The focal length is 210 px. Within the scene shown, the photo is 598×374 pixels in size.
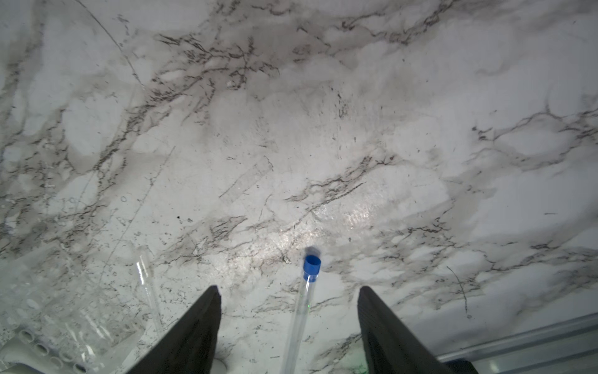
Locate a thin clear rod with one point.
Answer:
[147,284]

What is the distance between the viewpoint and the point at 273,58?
162 mm

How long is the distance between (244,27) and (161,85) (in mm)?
80

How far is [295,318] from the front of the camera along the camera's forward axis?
8.71 inches

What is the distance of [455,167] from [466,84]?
0.06 m

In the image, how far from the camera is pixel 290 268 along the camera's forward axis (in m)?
0.21

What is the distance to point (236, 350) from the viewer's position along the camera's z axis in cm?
23.8

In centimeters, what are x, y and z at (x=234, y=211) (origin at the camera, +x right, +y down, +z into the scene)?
(-5.2, 2.8, 19.6)

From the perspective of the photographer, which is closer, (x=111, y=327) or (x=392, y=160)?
(x=392, y=160)

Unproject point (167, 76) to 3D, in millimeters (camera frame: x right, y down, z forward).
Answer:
(-100, -78, 170)

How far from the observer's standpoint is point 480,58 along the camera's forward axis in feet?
0.50

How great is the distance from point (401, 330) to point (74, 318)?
1.146 feet

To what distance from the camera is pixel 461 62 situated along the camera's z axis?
0.15 metres

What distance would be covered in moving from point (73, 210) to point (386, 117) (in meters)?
0.30

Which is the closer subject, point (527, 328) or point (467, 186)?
point (467, 186)

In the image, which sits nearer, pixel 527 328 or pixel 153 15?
pixel 153 15

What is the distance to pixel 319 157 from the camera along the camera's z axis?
0.18 m

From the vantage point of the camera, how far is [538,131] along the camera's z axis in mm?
164
